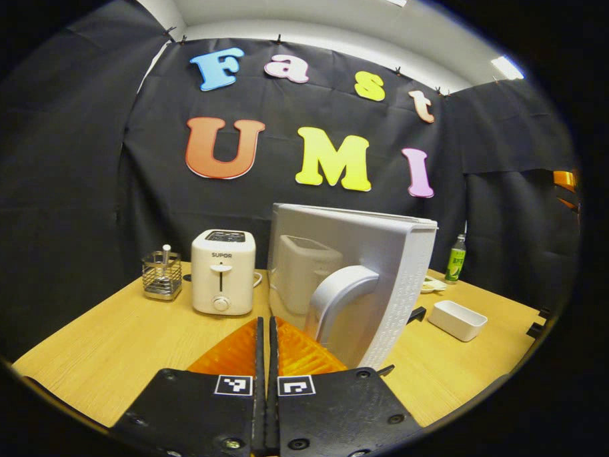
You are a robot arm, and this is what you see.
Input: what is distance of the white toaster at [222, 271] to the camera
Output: Roughly 33.8 cm.
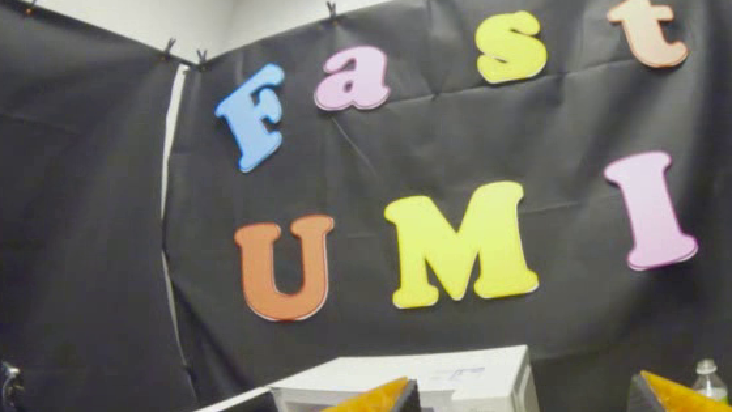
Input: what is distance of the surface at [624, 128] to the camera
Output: Roughly 86.0 cm.
